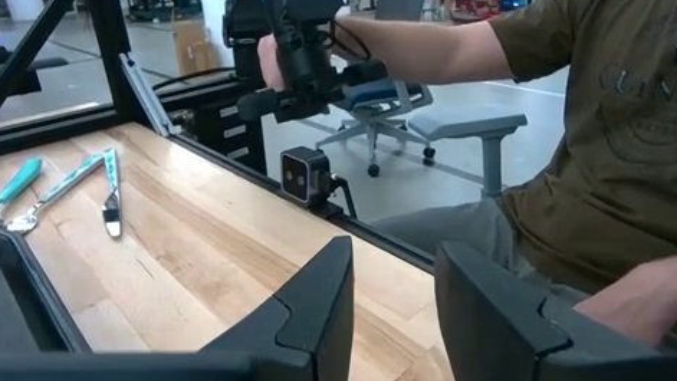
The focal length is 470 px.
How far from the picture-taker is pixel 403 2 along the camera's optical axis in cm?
207.6

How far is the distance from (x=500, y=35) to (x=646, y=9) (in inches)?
5.78

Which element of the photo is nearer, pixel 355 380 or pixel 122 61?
pixel 355 380

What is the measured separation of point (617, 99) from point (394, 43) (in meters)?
0.242

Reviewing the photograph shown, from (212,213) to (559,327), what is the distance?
16.54 inches

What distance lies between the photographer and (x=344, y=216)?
1.409 feet

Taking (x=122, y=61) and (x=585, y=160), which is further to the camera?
(x=122, y=61)

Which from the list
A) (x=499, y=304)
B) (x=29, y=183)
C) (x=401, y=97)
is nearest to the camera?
(x=499, y=304)

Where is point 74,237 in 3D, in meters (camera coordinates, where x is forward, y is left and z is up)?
(0.431, 0.241, -0.043)

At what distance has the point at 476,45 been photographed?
54.3 centimetres

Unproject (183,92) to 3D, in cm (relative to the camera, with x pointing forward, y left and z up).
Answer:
(76.4, 25.4, 16.1)

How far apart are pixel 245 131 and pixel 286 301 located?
0.810 metres

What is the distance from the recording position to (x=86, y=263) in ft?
1.292

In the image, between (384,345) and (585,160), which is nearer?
(384,345)

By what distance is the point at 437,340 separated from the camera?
302mm

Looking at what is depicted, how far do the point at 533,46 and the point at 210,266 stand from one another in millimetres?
424

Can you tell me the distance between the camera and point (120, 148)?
2.009 feet

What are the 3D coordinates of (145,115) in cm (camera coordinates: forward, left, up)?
(70.1, 28.8, 11.3)

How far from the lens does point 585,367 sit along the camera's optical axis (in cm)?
5.0

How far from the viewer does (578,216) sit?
49.9cm

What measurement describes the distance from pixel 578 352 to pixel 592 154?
500mm

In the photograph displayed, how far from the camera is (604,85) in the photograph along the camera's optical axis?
0.467 meters

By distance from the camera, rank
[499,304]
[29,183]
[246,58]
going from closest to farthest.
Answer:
[499,304]
[29,183]
[246,58]
